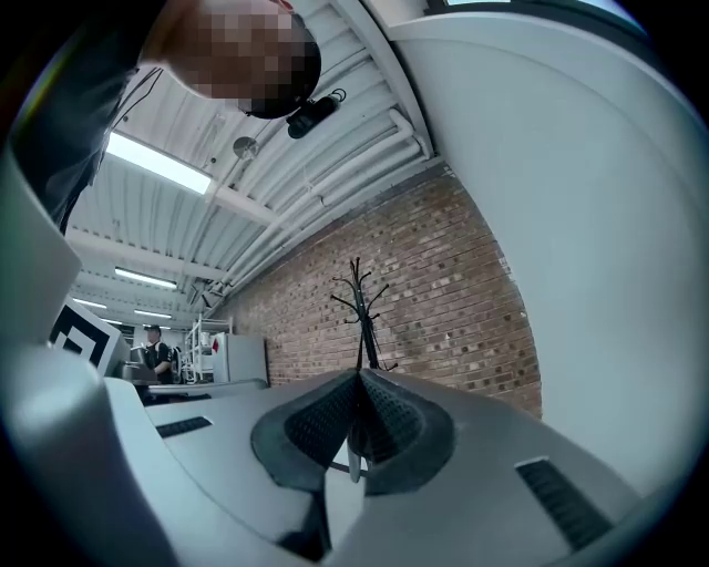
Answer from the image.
Input: what is distance of point (454, 182) to the camera
In m, please.
Output: Approximately 1.12 m.
Input: 3 m — is point (357, 160) closer than that to the camera?
Output: Yes
Input: Less than 0.9 m between the lens and point (299, 187)?
Output: No
